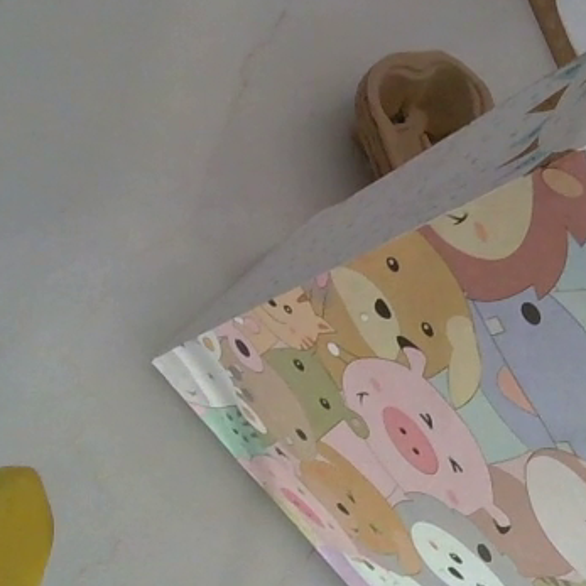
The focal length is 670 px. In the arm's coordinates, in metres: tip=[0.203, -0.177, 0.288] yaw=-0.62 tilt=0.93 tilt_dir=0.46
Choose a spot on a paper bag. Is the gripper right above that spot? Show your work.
Paper bag: at (490, 404)
Spot straight below the gripper: (59, 487)
Error right in the picture: about 0.071 m
Error up in the picture: about 0.021 m
Picture right, in the arm's axes = (cos(yaw), sin(yaw)) = (cos(-0.62), sin(-0.62)) = (0.814, -0.581)
Picture up, in the arm's axes = (-sin(yaw), cos(yaw)) = (0.581, 0.814)
Move = error right * picture right + error up * picture up = 0.071 * (0.814, -0.581) + 0.021 * (0.581, 0.814) = (0.070, -0.024) m
Target = tip + move = (0.203, -0.177) + (0.070, -0.024) = (0.273, -0.201) m
Distance to move = sqrt(0.070^2 + (-0.024)^2) = 0.074 m
Lined up (within 0.02 m)? 0.074 >= 0.02, so no
